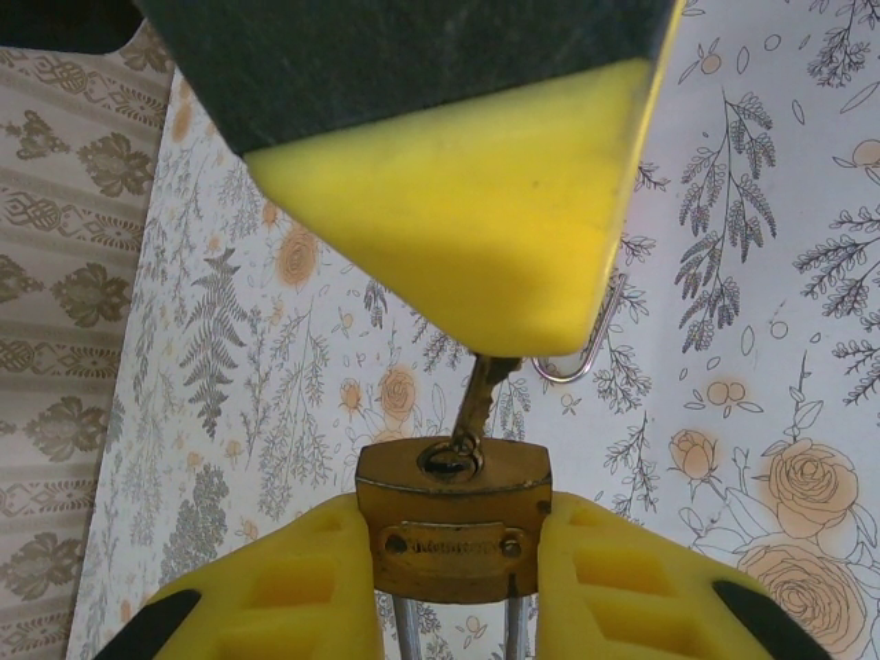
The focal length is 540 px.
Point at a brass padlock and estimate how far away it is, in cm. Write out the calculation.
Position in the image: (454, 523)
Edge pixels: (366, 520), (542, 520)
Apparent size = 542 − 366 = 176 px
Actual size ≈ 2.7 cm
Depth = focal length × actual size ÷ apparent size = 540 × 2.7 ÷ 176 = 8.3 cm
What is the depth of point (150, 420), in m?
0.49
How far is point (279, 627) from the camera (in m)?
0.06
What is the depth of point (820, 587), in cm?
18.2
